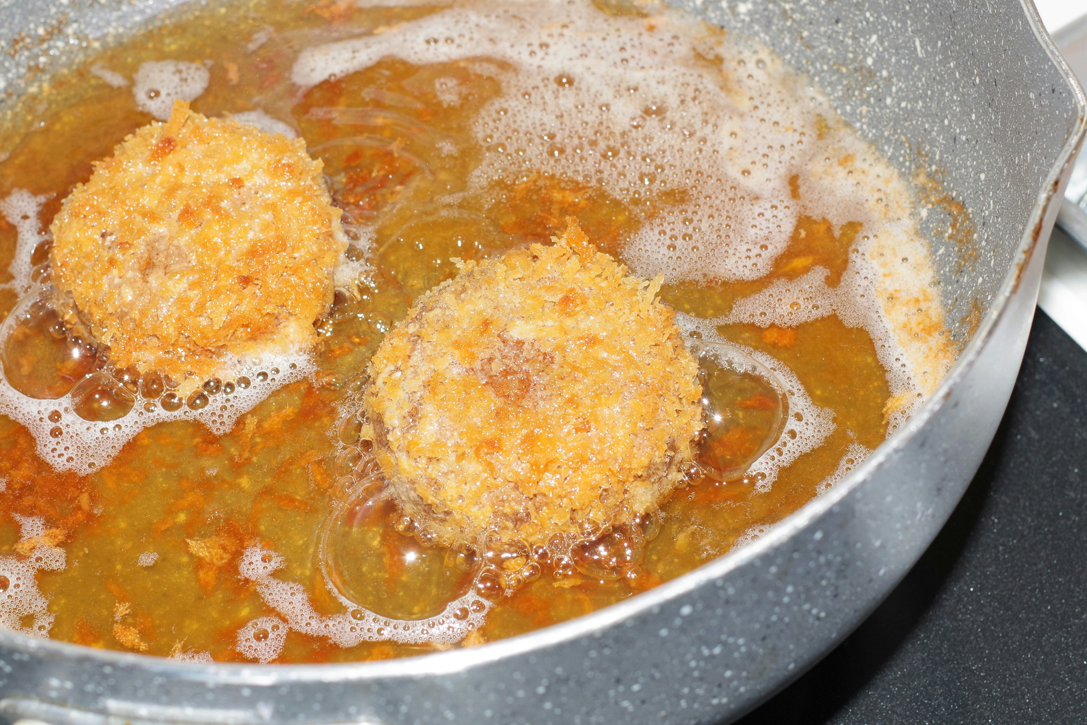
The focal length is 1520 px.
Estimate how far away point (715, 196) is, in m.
0.367
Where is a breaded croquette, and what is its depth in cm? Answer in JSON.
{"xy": [534, 397], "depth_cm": 31.8}
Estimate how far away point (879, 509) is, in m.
0.256
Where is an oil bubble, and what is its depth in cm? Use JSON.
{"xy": [101, 398], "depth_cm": 34.2}
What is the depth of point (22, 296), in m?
0.355
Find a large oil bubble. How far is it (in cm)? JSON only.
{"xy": [389, 559], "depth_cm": 32.3}
